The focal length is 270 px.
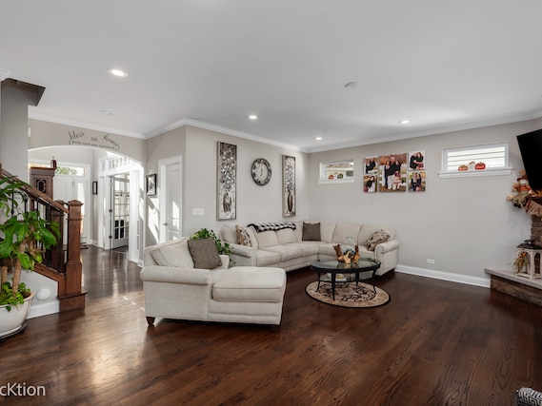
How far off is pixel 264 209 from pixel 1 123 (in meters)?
4.20

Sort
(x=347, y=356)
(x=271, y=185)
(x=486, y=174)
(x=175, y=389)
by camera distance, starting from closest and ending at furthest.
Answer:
(x=175, y=389)
(x=347, y=356)
(x=486, y=174)
(x=271, y=185)

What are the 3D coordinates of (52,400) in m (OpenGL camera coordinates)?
(-1.46, -1.33, -1.77)

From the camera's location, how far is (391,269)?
5.25 meters

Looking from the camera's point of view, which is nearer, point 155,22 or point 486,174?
point 155,22

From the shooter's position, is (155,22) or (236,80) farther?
(236,80)

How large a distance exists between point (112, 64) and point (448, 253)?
5627 millimetres

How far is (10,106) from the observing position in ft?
11.1

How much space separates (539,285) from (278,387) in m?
3.77

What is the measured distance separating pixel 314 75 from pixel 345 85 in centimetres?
46

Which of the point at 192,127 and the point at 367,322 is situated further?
the point at 192,127

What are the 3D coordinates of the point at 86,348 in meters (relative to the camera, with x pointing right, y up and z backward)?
(-1.69, -1.33, -2.42)

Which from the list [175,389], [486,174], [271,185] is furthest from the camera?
[271,185]

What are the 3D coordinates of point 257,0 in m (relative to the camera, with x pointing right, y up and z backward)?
(-0.09, 1.36, -1.79)

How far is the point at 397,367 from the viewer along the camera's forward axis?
2.22 metres

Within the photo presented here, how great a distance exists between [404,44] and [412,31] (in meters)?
0.17

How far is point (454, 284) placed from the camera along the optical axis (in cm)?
449

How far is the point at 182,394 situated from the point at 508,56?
3.95 metres

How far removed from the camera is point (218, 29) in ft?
6.91

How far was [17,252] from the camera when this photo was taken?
258 centimetres

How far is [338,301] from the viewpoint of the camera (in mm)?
3611

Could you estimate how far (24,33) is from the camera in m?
2.17

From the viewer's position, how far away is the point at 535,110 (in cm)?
391
